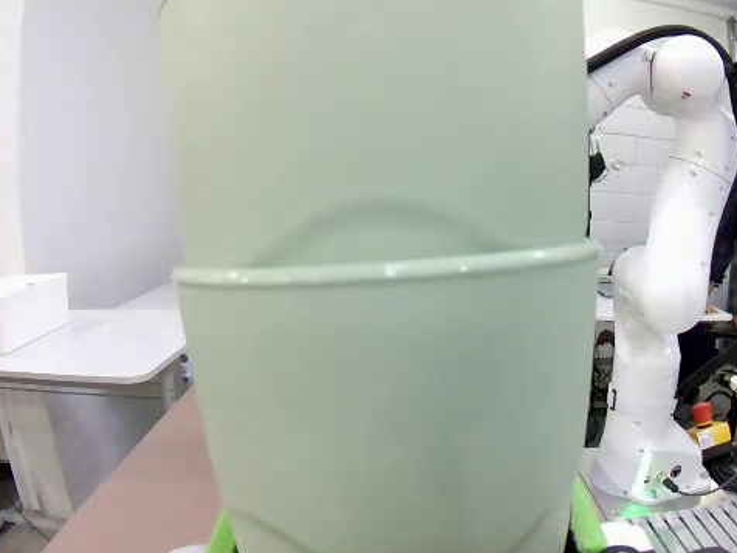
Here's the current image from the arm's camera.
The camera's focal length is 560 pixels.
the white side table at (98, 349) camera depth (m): 1.24
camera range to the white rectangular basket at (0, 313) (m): 1.18
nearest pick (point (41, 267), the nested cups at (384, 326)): nested cups at (384, 326)
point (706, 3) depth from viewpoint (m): 3.24
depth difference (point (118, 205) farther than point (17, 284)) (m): 1.01
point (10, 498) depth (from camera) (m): 1.97
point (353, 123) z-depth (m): 0.07
